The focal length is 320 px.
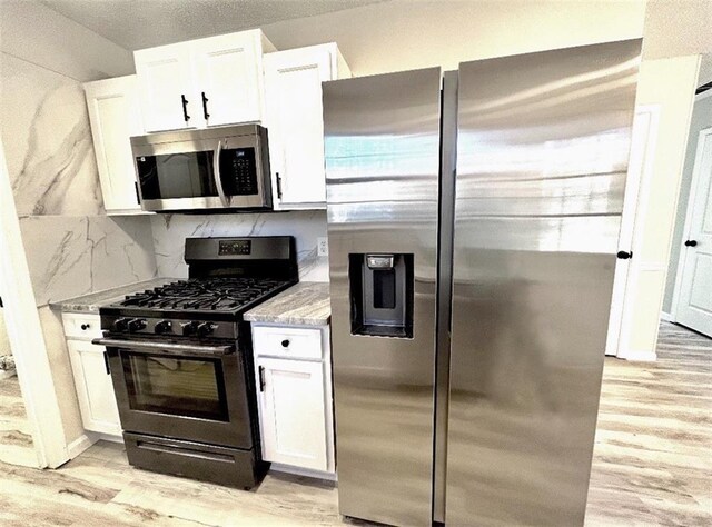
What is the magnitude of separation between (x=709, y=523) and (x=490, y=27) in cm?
265

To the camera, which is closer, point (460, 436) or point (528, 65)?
point (528, 65)

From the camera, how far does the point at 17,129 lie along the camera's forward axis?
165cm

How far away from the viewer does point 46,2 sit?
176 centimetres

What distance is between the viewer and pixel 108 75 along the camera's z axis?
2.12 meters

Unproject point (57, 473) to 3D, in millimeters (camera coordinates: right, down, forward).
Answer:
(-1687, 1185, 1824)

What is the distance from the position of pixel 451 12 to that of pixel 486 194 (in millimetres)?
1385

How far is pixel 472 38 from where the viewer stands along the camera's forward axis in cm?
183

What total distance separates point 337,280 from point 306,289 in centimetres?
75

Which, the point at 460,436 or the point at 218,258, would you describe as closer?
the point at 460,436

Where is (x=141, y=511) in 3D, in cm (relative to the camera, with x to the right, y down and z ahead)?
(-105, 121, 158)

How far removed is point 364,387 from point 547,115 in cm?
119

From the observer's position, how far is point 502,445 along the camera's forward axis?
1.25 metres

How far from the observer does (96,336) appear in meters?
1.81

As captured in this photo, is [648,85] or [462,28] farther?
[648,85]

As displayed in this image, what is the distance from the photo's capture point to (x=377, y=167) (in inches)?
46.6

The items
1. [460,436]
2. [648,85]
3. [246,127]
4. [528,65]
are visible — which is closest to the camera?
[528,65]

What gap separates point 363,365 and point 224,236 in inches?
58.1

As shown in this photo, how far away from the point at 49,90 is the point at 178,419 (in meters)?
1.95

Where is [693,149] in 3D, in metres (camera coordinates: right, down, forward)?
(3.83, -1.29, 3.66)

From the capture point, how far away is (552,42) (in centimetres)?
175

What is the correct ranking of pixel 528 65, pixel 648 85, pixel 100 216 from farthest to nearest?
pixel 648 85 > pixel 100 216 > pixel 528 65

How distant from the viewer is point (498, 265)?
1.14m
